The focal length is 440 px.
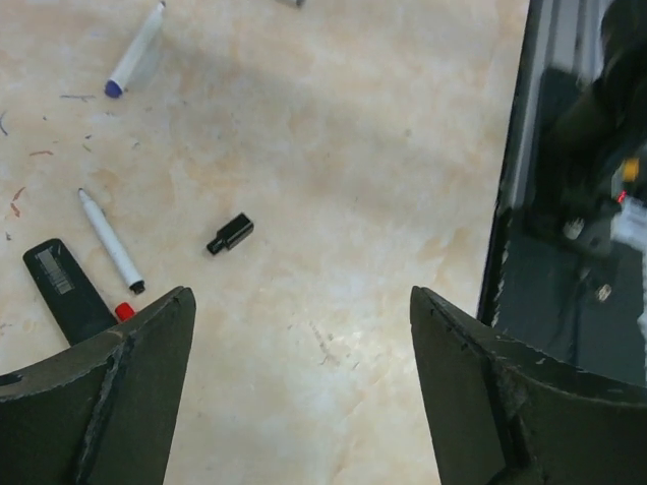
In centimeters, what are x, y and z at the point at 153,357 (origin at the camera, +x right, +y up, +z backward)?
(-4.1, -2.8, -10.4)

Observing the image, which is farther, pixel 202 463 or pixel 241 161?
pixel 241 161

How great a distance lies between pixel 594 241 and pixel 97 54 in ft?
1.384

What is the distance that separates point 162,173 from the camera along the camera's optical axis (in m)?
0.309

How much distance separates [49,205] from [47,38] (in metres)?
0.157

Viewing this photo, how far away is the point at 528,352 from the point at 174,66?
1.146 feet

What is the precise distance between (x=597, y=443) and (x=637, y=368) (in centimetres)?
32.4

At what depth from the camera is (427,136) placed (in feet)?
1.235

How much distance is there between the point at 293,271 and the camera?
29.8 cm

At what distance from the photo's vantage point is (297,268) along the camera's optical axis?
299 millimetres

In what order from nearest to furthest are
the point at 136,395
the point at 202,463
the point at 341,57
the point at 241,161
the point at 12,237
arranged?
1. the point at 136,395
2. the point at 202,463
3. the point at 12,237
4. the point at 241,161
5. the point at 341,57

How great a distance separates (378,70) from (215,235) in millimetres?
220

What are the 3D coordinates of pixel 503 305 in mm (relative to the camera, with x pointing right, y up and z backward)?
(128, -45, -319)

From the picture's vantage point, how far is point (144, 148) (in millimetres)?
314

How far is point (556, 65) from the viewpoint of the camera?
44.8cm

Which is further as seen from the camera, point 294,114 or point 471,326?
point 294,114

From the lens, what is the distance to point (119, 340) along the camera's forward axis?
9.5 centimetres

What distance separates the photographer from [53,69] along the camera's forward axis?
327 millimetres

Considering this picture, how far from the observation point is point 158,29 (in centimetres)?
36.5

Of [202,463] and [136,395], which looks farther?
[202,463]

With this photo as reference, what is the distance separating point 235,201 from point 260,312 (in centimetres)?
8.3

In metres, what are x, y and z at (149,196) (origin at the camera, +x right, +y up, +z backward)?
(-0.121, 0.032, -0.299)

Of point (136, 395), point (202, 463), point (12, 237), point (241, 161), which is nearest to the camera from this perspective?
point (136, 395)
